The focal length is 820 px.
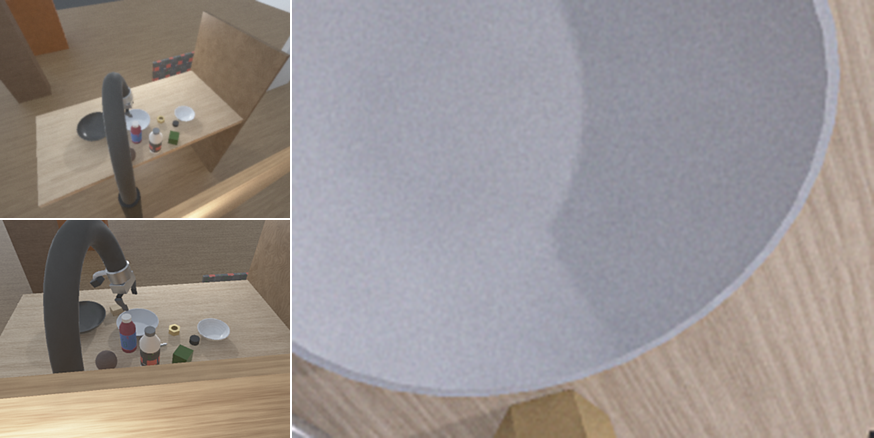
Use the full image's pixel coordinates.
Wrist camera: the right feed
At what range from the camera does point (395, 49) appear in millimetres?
191

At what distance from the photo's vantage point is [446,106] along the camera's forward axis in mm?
204

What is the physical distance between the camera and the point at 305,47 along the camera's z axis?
7.02 inches

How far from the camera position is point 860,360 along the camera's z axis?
0.322 metres

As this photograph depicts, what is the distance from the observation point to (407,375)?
0.742 feet

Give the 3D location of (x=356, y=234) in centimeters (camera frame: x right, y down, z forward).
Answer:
(-6.1, 0.4, 21.7)

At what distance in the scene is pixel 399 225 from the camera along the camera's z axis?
0.731 ft

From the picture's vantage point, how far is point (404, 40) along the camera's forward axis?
0.622 ft

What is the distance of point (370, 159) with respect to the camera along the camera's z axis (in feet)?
0.681

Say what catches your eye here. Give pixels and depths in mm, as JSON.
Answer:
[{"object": "bowl", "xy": [505, 108], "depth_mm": 209}]
